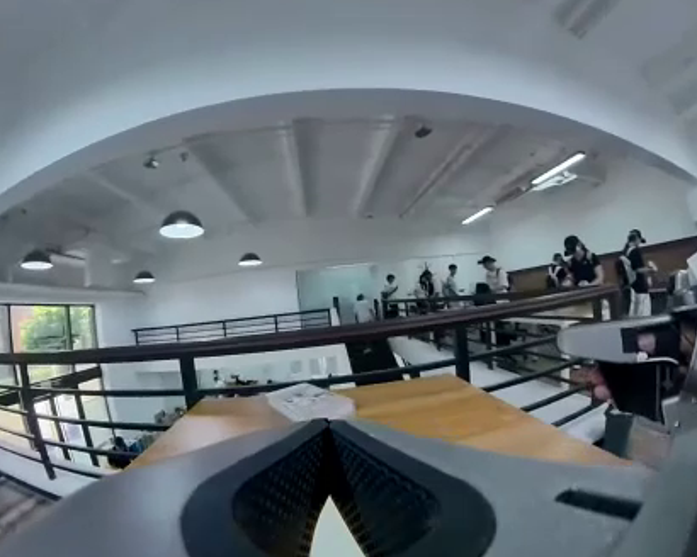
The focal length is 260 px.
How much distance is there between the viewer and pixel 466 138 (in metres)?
3.897

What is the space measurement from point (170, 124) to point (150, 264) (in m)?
6.718

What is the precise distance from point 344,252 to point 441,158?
349.5 cm

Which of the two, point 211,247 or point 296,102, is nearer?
point 296,102

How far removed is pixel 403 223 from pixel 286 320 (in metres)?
4.333

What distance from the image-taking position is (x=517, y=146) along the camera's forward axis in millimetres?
3920

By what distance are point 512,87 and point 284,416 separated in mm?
2146

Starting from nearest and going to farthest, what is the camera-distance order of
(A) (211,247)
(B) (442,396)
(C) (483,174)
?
(B) (442,396) → (C) (483,174) → (A) (211,247)

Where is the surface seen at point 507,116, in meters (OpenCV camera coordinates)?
(1.031, -1.053, 1.397)

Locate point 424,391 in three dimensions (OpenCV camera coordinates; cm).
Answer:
(26.7, 38.9, 83.2)

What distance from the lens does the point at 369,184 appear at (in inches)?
208.67

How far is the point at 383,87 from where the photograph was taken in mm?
1166

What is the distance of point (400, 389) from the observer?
0.872m

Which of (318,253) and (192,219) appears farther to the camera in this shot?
(318,253)

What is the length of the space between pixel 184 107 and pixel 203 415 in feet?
4.679

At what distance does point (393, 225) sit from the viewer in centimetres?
734.0

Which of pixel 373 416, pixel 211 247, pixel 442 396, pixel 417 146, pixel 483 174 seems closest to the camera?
pixel 373 416

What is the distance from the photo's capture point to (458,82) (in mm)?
1237

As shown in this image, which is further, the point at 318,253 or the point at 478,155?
the point at 318,253

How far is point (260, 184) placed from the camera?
476.7 centimetres

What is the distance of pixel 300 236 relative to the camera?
6.934 metres

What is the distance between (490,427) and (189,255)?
7524 mm

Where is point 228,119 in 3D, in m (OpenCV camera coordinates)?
(-0.621, -0.861, 1.179)
